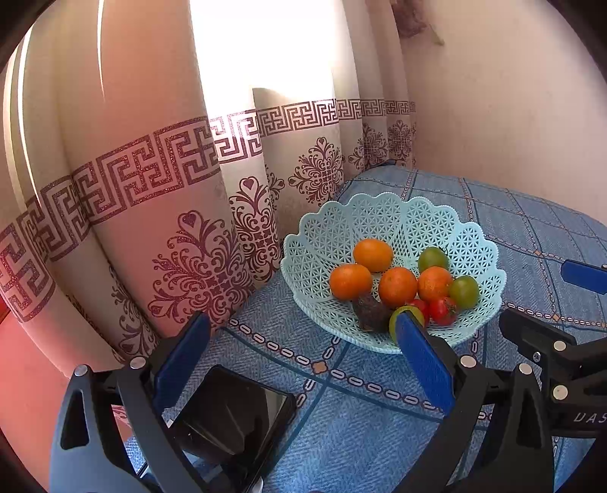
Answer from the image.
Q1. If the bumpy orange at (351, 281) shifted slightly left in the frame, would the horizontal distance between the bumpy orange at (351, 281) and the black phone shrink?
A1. Yes.

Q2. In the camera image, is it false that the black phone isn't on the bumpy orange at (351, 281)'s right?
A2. No.

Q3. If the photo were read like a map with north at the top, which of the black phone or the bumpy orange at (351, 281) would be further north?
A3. The bumpy orange.

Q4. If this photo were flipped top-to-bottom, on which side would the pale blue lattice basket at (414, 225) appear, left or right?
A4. Right.

